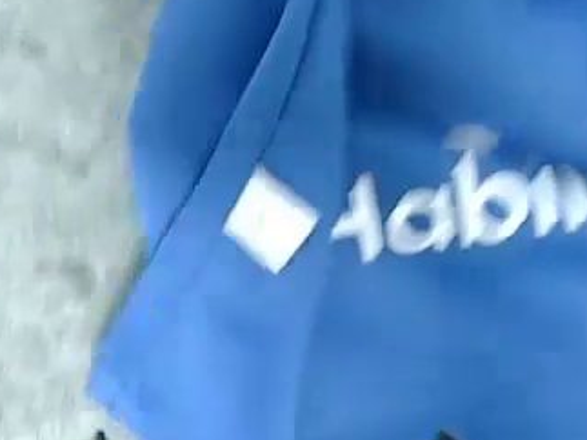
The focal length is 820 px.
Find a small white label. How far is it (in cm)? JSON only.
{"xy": [273, 222], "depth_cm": 22.2}
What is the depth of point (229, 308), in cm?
22.8
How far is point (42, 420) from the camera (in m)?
0.245
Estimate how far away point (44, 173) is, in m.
0.231
